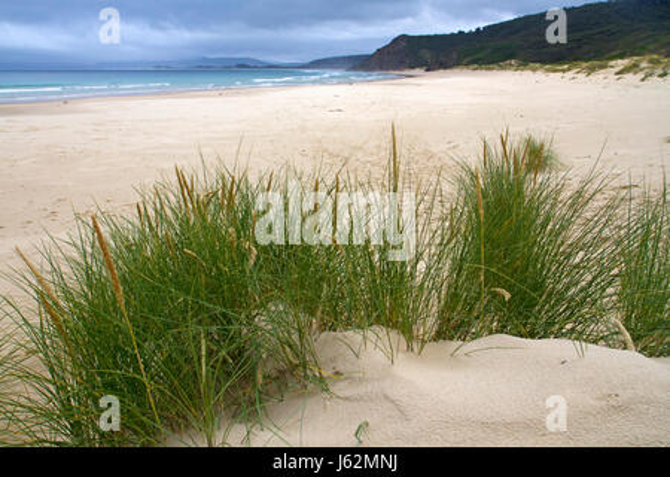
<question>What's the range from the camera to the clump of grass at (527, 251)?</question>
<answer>That's 8.4 feet.</answer>
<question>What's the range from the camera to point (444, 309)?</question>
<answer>That's 8.0 feet.</answer>
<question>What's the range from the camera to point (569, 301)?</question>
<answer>That's 8.3 feet.</answer>
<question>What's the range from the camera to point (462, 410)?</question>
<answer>That's 6.6 feet.</answer>
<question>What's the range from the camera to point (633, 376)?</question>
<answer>That's 6.7 feet.</answer>
